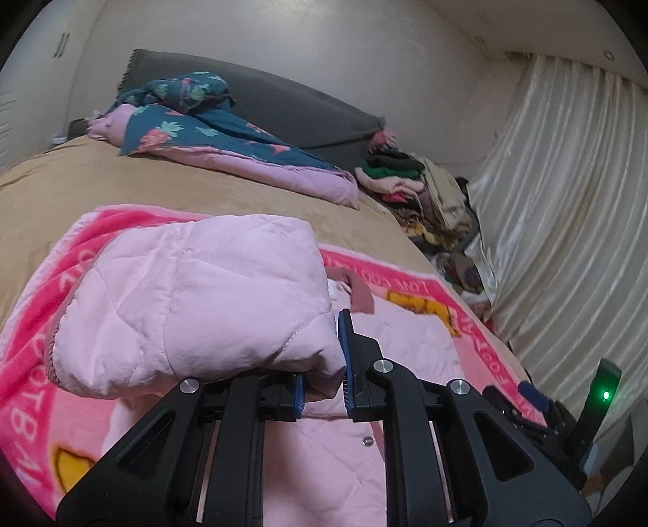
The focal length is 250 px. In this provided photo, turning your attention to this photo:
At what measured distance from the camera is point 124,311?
74 millimetres

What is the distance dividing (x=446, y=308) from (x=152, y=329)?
699 mm

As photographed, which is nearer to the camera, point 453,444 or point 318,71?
point 453,444

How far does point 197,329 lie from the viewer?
0.071 metres

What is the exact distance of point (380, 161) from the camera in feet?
5.477

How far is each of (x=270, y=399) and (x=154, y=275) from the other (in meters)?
0.067

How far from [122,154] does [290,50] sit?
1532 millimetres

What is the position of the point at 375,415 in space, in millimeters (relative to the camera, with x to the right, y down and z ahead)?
(16, 48, 64)

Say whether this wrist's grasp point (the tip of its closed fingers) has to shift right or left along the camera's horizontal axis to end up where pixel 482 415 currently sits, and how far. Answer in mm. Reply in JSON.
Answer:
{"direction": "right", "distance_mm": 45}

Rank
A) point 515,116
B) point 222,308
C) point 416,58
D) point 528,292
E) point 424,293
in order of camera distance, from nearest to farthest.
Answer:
point 222,308 < point 424,293 < point 528,292 < point 515,116 < point 416,58

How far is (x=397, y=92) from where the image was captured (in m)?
1.882

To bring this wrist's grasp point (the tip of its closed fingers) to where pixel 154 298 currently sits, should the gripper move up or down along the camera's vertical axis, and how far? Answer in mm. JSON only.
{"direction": "up", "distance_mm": 20}

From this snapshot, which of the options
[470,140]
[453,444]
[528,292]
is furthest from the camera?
[470,140]

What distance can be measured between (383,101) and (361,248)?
179.9cm

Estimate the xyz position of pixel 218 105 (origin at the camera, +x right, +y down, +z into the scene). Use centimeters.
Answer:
(-58.4, -84.8, 111.3)

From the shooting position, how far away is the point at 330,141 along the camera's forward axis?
1.790 m

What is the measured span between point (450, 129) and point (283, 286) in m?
2.889

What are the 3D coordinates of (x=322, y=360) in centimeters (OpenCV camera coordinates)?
(-0.1, 3.2, 7.5)

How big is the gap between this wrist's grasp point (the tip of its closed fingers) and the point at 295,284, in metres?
0.049

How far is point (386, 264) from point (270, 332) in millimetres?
738

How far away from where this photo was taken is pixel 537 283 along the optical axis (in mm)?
1227

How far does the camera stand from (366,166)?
1893 mm

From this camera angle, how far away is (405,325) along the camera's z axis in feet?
1.394

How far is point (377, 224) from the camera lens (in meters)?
1.192

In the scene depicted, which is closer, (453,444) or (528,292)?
(453,444)

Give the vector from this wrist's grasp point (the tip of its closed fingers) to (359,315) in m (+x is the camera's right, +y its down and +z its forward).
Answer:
(0.060, 0.061, 0.276)

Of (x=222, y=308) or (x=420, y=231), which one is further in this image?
(x=420, y=231)
